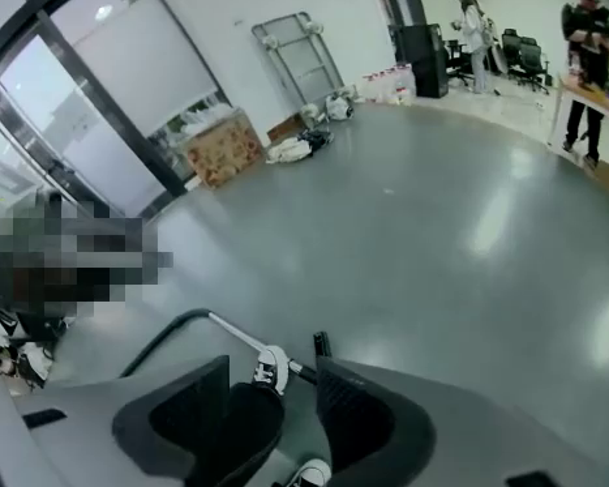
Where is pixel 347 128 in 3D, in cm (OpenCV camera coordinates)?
(39.8, -100.8, 164.7)

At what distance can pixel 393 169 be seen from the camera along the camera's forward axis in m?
1.086

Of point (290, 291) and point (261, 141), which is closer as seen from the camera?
point (290, 291)

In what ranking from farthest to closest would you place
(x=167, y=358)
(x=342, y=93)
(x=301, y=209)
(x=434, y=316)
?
(x=342, y=93), (x=301, y=209), (x=167, y=358), (x=434, y=316)

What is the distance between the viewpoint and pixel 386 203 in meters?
0.924

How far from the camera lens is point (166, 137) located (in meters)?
1.545

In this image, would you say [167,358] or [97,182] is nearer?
[167,358]

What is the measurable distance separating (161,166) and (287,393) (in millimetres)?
2116

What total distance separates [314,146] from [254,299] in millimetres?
1238

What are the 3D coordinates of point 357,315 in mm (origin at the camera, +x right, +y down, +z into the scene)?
(180, 231, 621)

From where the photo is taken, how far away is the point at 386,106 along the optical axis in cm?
180.8

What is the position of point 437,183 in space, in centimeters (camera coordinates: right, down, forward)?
(67.0, -30.7, 91.6)

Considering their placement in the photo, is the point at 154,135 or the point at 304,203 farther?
the point at 154,135

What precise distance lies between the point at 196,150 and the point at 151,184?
0.738 metres

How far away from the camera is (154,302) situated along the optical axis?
935 millimetres

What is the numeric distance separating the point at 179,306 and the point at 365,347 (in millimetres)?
897

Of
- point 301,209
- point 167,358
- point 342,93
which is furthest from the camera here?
point 342,93

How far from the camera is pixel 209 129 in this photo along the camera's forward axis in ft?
4.507

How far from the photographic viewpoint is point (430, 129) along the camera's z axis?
1285mm

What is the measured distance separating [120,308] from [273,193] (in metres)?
1.384

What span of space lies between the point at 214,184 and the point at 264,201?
69.7 cm

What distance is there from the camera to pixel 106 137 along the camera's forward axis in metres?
1.154

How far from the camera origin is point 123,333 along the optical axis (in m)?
0.838
